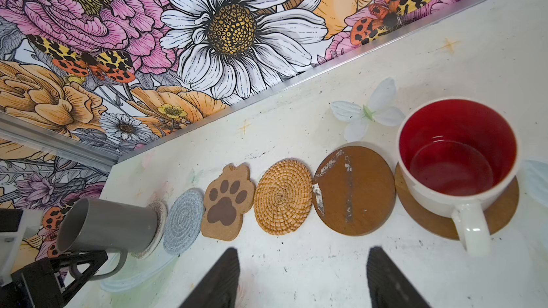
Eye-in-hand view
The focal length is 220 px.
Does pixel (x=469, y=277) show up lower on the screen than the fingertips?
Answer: yes
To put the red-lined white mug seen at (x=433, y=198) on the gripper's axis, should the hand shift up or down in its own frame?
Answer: down
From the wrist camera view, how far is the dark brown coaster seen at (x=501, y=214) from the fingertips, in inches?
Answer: 8.7 in
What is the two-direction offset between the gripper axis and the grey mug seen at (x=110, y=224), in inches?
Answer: 12.5 in to the left, 8.0 in down
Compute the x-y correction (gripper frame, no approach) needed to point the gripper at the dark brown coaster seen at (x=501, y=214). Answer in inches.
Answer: 7.5 in to the right, 2.7 in down
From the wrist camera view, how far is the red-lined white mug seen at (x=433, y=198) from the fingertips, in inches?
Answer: 5.2 in
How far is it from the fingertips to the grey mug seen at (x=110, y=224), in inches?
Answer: 16.9 in
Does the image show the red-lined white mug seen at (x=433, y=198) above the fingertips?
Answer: yes
